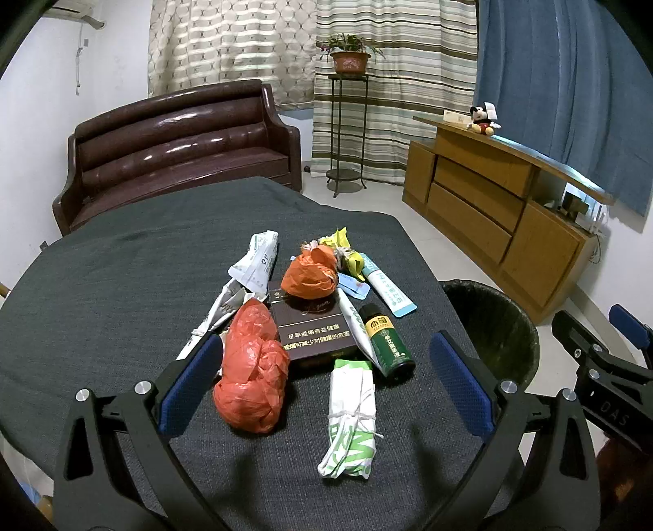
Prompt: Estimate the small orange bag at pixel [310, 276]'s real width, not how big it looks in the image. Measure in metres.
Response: 0.039 m.

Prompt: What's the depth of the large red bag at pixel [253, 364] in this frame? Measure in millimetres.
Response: 134 mm.

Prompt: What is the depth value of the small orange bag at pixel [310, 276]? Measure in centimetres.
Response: 18.5 cm.

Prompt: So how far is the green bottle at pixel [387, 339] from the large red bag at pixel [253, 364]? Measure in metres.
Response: 0.097 m.

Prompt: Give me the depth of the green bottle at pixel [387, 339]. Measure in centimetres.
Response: 17.7 cm.

